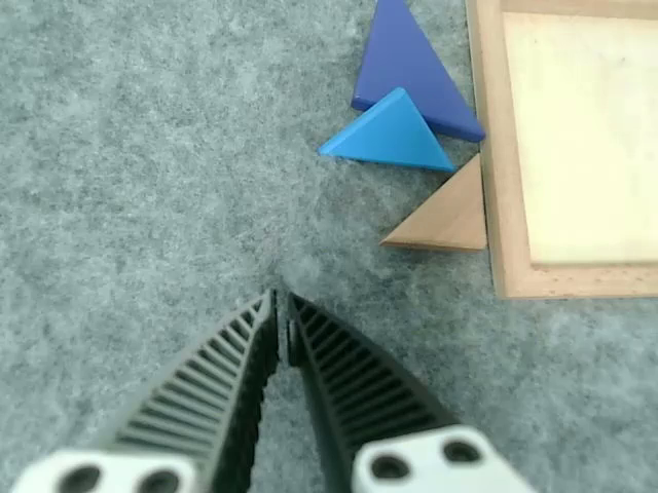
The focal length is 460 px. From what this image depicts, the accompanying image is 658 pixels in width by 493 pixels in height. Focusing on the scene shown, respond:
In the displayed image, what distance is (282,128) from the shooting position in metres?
0.157

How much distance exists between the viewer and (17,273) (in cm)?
14.1

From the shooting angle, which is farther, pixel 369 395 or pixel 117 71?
pixel 117 71

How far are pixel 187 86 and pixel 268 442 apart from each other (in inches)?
4.64

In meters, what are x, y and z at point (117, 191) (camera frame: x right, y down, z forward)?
(-0.067, -0.020, 0.148)

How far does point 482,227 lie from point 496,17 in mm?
80

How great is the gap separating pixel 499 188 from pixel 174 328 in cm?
11.4

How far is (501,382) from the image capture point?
148mm

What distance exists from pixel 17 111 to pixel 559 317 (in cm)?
18.9

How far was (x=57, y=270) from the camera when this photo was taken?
142mm

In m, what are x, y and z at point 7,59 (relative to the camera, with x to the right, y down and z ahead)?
(-0.107, -0.065, 0.154)

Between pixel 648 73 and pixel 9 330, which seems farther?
pixel 648 73

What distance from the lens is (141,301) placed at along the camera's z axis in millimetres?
142

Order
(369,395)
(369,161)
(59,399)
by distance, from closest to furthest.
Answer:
(369,395) < (59,399) < (369,161)

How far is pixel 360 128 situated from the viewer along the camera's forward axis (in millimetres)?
152

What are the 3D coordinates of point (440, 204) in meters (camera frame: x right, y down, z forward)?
(0.037, -0.016, 0.154)

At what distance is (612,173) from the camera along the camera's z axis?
16.3 centimetres

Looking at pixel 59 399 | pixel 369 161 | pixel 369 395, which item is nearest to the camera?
pixel 369 395

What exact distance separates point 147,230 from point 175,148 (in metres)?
0.029

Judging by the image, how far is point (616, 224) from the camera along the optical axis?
0.522 ft

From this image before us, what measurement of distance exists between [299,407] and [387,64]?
0.119m

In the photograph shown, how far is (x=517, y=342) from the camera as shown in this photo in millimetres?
151
